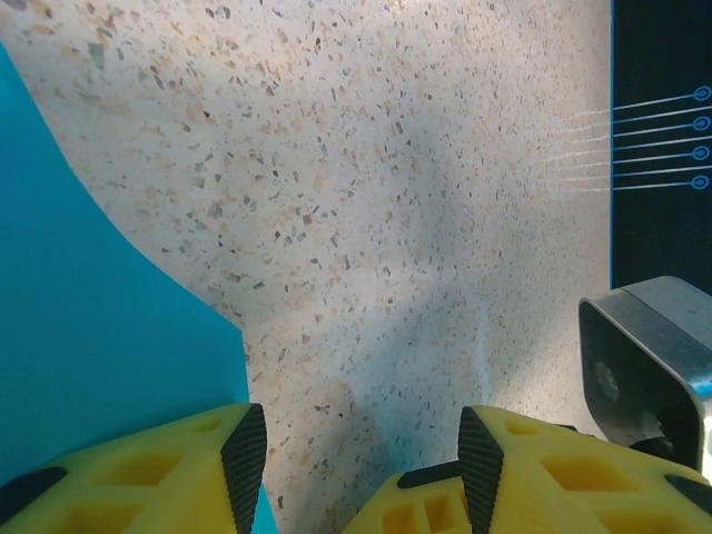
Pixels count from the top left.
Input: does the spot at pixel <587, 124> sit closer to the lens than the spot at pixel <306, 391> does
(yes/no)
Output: No
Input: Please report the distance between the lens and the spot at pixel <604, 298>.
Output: It's 109 millimeters away.
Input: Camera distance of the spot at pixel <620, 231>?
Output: The depth is 601 millimeters.
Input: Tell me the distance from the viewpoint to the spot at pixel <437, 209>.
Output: Roughly 180 millimeters from the viewpoint.
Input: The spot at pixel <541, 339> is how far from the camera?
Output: 305 millimeters, roughly.
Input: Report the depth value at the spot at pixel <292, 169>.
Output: It's about 115 millimeters away.
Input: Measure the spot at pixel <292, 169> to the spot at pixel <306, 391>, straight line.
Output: That's roughly 61 millimeters.
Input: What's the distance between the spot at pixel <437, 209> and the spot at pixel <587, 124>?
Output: roughly 335 millimeters
